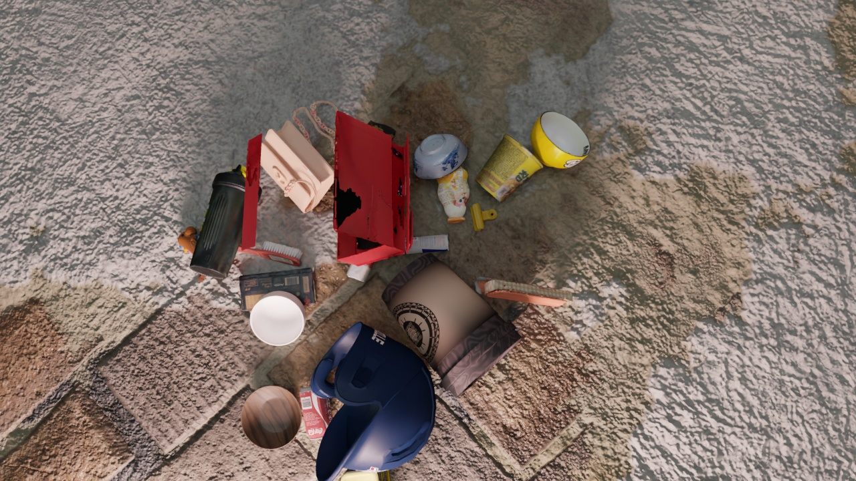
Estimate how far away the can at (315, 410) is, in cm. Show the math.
Opposite edges: (309, 387), (318, 438)
Physical size ≈ 10.0 cm
Size in pixels = √((318 − 309)² + (438 − 387)²) = 52 px
Focal length ≈ 610 px
Distance = focal length × physical size / size in pixels = 610 × 10.0 / 52 = 117.3 cm
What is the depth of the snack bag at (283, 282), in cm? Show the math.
Opposite edges: (239, 293), (314, 285)
Physical size ≈ 15.0 cm
Size in pixels = √((314 − 239)² + (293 − 285)²) = 75 px
Distance = focal length × physical size / size in pixels = 610 × 15.0 / 75 = 122.0 cm
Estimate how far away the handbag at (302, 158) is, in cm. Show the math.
Opposite edges: (311, 103), (305, 212)
Physical size ≈ 22.3 cm
Size in pixels = √((311 − 305)² + (212 − 103)²) = 109 px
Distance = focal length × physical size / size in pixels = 610 × 22.3 / 109 = 124.8 cm
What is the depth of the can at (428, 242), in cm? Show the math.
Opposite edges: (410, 246), (448, 243)
Physical size ≈ 7.6 cm
Size in pixels = √((448 − 410)² + (246 − 243)²) = 38 px
Distance = focal length × physical size / size in pixels = 610 × 7.6 / 38 = 122.0 cm
